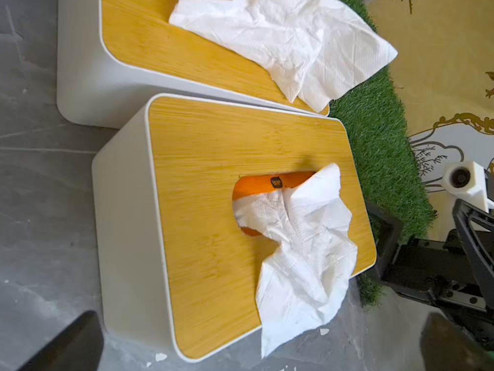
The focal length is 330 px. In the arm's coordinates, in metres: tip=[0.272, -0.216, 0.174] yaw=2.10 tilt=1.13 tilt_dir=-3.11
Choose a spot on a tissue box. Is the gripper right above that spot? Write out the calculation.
Tissue box: pixel (181, 260)
Where the gripper would land: (65, 321)
Error right in the picture: about 0.017 m
Error up in the picture: about 0.026 m
Picture right, in the arm's axes = (cos(yaw), sin(yaw)) = (cos(2.10), sin(2.10)) = (-0.505, 0.863)
Picture up, in the arm's axes = (-sin(yaw), cos(yaw)) = (-0.863, -0.505)
Move = error right * picture right + error up * picture up = 0.017 * (-0.505, 0.863) + 0.026 * (-0.863, -0.505) = (-0.031, 0.002) m
Target = tip + move = (0.272, -0.216) + (-0.031, 0.002) = (0.241, -0.214) m
Distance to move = sqrt((-0.031)^2 + 0.002^2) = 0.031 m
Lined up (within 0.02 m)? 0.031 >= 0.02, so no
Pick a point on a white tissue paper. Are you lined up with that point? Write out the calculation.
White tissue paper: pixel (269, 16)
Where the gripper would land: (65, 321)
Error right in the picture: about 0.043 m
Error up in the picture: about 0.168 m
Picture right, in the arm's axes = (cos(yaw), sin(yaw)) = (cos(2.10), sin(2.10)) = (-0.505, 0.863)
Picture up, in the arm's axes = (-sin(yaw), cos(yaw)) = (-0.863, -0.505)
Move = error right * picture right + error up * picture up = 0.043 * (-0.505, 0.863) + 0.168 * (-0.863, -0.505) = (-0.167, -0.048) m
Target = tip + move = (0.272, -0.216) + (-0.167, -0.048) = (0.105, -0.264) m
Distance to move = sqrt((-0.167)^2 + (-0.048)^2) = 0.174 m
Lined up (within 0.02 m)? 0.174 >= 0.02, so no
